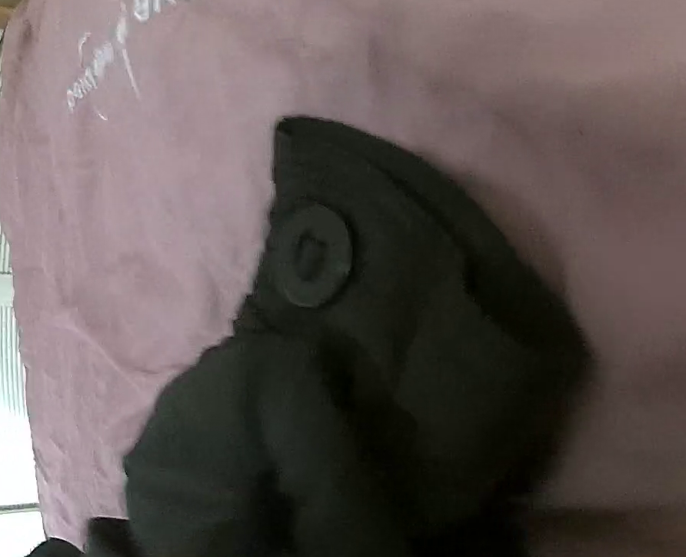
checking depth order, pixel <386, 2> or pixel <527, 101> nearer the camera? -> pixel <527, 101>
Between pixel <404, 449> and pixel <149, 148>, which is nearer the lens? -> pixel <404, 449>
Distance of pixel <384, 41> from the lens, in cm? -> 11.6
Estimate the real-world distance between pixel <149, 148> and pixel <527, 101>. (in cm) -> 21.8
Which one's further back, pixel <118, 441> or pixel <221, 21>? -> pixel <118, 441>
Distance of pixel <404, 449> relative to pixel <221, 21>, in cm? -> 17.3
